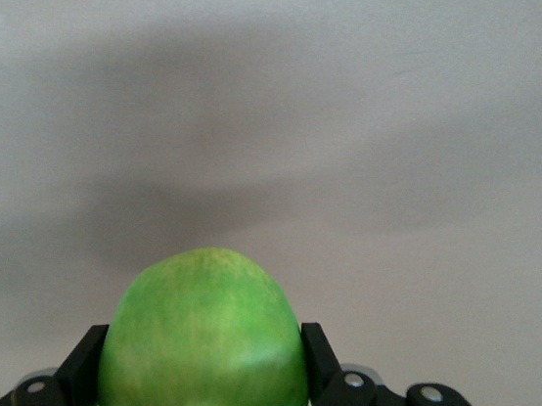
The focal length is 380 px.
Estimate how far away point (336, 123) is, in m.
0.261
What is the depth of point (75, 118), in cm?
26.7
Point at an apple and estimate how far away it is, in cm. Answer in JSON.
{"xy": [202, 354], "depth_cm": 11.7}
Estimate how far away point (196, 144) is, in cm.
27.2
